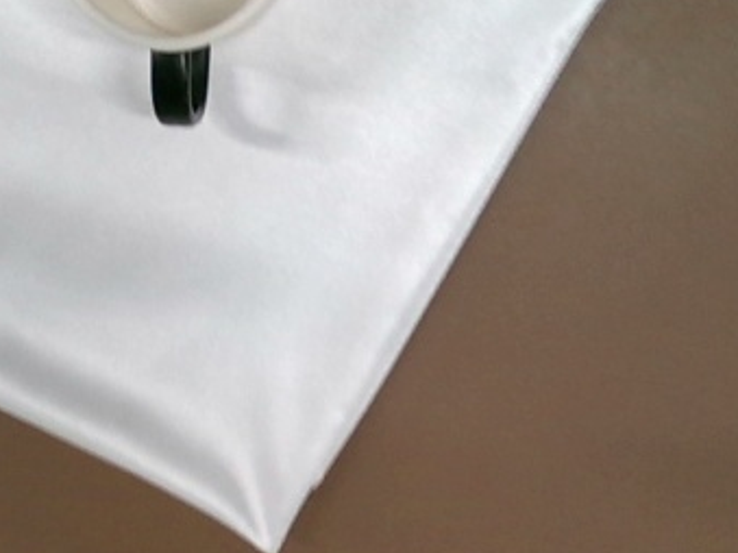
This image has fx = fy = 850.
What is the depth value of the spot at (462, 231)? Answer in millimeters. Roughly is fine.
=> 426
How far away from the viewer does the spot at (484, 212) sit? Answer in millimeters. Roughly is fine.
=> 427
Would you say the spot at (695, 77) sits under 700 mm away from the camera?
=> Yes.
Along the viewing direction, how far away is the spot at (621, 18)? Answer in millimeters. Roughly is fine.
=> 409
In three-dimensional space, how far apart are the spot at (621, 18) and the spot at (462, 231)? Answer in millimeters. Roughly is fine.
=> 121
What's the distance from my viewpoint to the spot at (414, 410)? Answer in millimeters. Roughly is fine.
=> 449
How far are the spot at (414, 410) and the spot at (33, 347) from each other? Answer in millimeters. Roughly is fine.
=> 203
